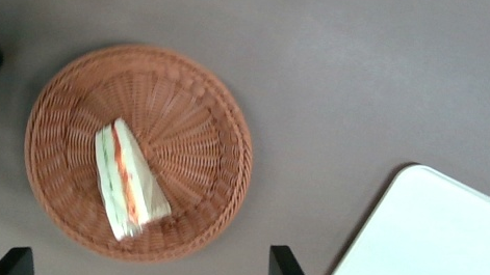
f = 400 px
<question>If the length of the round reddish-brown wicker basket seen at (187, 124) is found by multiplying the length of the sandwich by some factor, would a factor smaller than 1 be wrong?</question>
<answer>yes</answer>
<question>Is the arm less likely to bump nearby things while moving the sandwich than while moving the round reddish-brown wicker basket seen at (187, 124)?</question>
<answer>yes</answer>
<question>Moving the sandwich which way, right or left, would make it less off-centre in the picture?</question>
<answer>right</answer>
